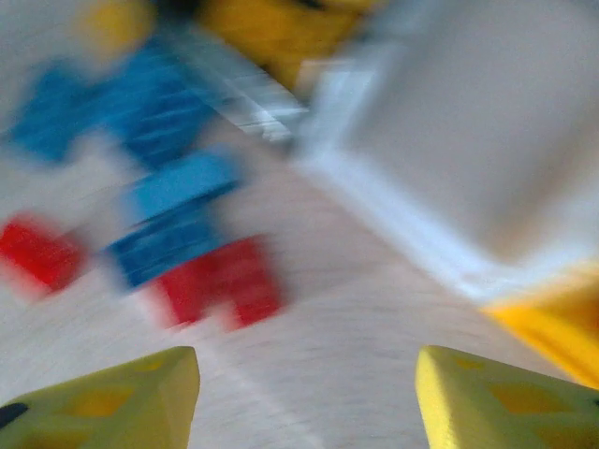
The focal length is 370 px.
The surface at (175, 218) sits 212 mm from the camera.
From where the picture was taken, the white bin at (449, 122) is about 215 mm away.
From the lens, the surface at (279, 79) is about 216 mm away.
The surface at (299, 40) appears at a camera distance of 208 mm.
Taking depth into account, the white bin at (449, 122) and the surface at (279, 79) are 104 mm apart.
